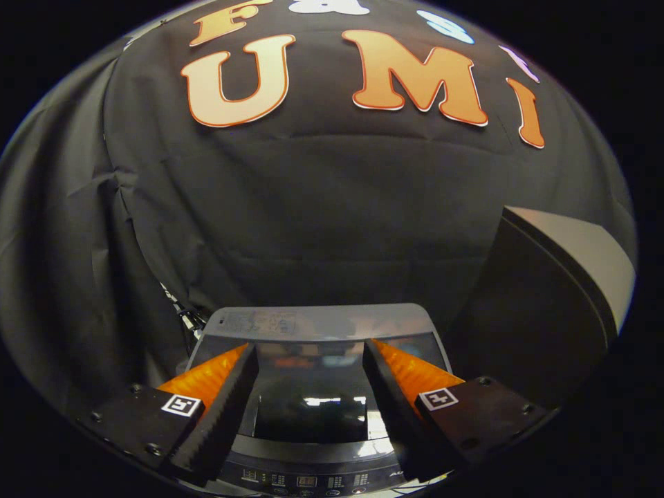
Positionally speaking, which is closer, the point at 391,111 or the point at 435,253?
the point at 391,111

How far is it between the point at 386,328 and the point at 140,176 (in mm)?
732

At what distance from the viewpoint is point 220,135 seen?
0.440 metres

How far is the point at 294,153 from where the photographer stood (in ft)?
1.556

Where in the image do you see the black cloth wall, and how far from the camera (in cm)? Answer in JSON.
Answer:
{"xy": [302, 207], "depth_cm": 54.7}

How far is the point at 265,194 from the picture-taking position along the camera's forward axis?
1.742 ft

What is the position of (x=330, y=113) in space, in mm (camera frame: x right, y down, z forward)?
(8, -357, 419)

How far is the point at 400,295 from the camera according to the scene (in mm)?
681

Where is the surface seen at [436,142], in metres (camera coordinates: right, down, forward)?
(0.270, -0.302, 0.450)

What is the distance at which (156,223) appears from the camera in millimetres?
504

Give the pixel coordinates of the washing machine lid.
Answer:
(313, 402)

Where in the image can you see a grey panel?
[579, 256]

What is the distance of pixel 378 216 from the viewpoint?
0.555 meters

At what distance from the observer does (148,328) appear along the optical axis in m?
0.524

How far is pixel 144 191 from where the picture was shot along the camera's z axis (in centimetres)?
44.4

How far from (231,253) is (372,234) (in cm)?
41.4

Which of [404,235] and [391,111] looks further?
[404,235]

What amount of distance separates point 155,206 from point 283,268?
0.451 metres

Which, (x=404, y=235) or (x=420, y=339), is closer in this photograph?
(x=420, y=339)

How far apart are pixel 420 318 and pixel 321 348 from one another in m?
0.162
